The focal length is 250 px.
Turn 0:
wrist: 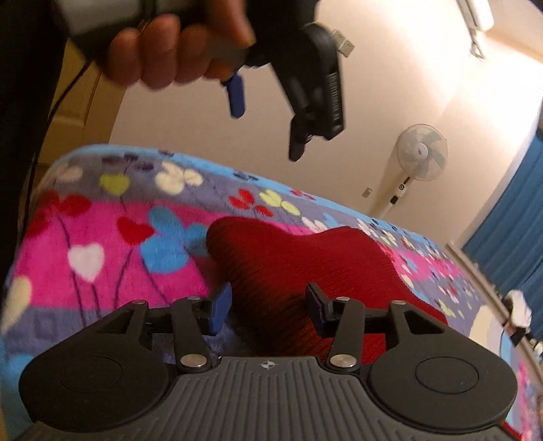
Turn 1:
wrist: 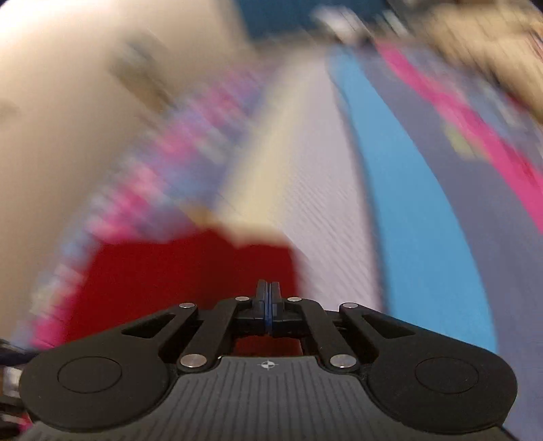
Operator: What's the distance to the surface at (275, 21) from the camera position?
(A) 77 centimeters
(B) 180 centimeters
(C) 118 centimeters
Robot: (B)
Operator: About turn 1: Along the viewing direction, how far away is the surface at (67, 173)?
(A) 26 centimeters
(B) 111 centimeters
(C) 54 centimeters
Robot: (B)
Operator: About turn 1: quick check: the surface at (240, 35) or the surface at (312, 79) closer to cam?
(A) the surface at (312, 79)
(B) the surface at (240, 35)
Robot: (A)
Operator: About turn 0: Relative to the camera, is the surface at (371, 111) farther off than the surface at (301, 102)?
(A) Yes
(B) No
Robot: (A)
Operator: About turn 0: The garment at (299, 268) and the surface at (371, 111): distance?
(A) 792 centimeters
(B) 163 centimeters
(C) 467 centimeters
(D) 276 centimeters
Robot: (B)
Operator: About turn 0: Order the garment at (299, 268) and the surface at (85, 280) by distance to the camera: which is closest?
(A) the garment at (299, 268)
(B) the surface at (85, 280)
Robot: (B)
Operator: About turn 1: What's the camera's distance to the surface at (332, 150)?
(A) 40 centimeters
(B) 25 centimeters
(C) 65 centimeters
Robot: (A)
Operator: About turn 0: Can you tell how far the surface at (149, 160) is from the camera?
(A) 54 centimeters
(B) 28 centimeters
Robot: (B)
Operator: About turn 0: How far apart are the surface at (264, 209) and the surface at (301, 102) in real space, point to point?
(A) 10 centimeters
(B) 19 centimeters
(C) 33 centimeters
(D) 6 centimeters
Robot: (B)
